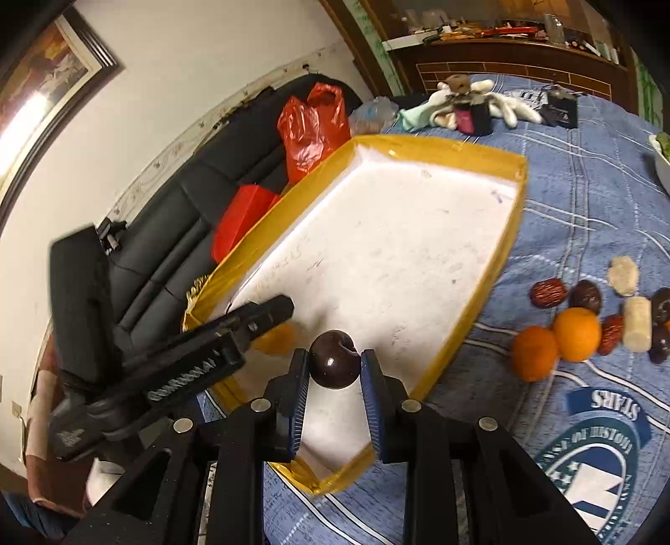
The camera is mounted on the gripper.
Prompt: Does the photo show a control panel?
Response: no

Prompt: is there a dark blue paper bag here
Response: no

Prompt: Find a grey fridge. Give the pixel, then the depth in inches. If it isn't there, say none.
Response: none

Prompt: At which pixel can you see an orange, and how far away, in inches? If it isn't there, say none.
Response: <277, 339>, 8.6 inches

